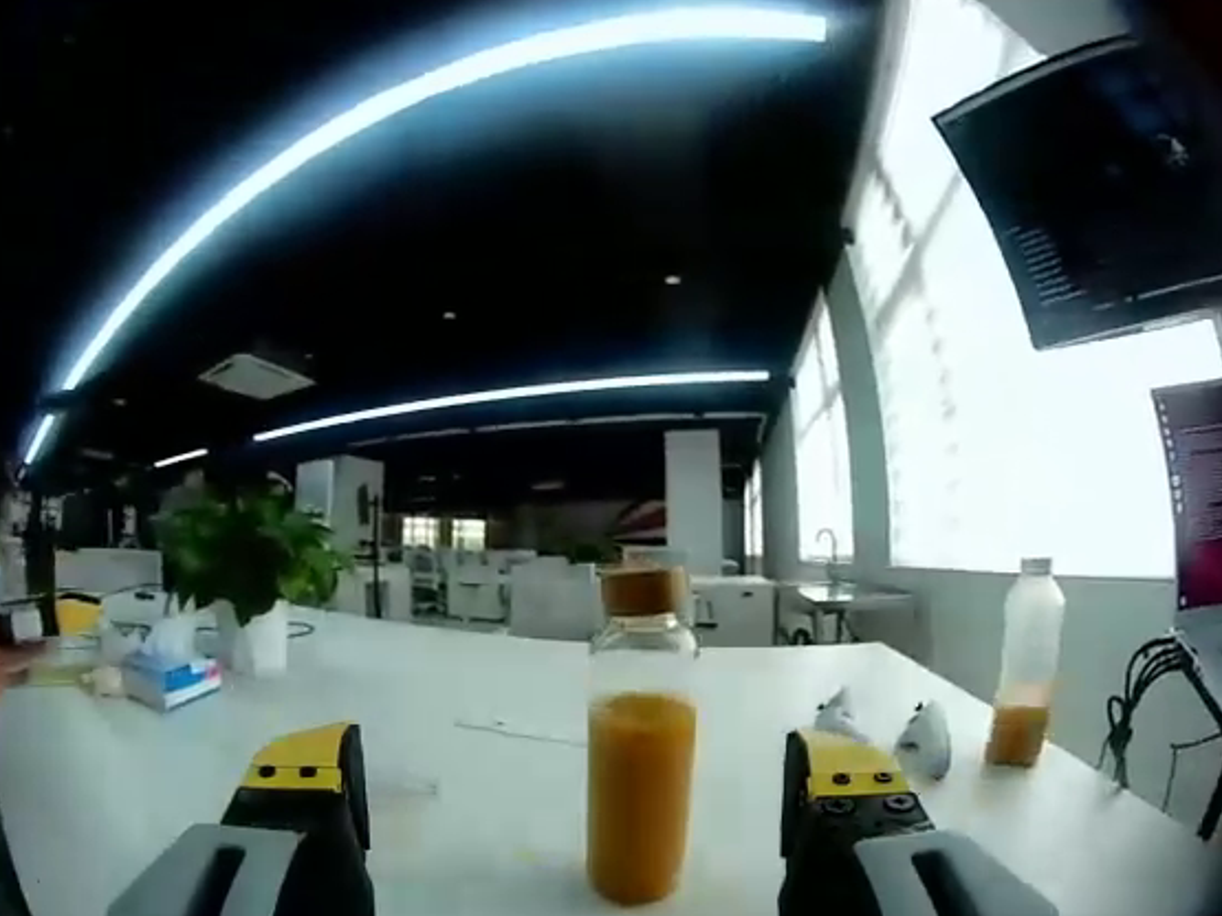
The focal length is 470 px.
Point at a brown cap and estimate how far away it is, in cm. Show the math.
Location: (637, 593)
Edges: (602, 591), (685, 591)
Size in pixels = 685 − 602 = 83 px
True size ≈ 4.7 cm
Depth = focal length × true size ÷ size in pixels = 470 × 4.7 ÷ 83 = 26.6 cm
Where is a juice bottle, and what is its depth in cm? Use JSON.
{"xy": [646, 648], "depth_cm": 25.0}
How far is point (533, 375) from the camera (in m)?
4.317
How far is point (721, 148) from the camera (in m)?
1.840
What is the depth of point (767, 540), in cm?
468.1
